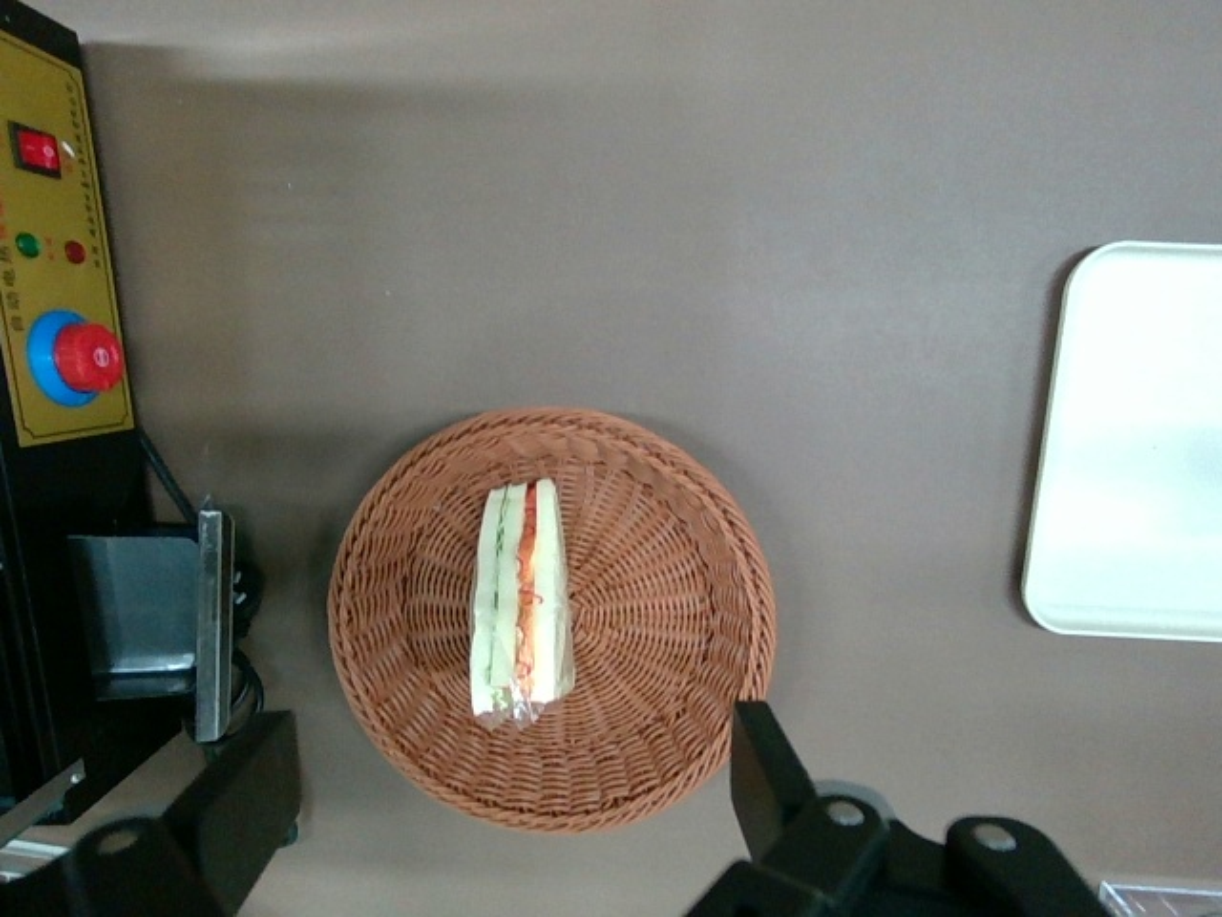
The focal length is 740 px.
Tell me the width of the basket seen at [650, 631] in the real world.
About 29.3cm.
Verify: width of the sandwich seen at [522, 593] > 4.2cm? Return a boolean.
True
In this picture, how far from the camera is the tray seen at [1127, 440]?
About 49.7cm.
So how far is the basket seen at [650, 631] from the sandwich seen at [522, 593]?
About 12.1cm.
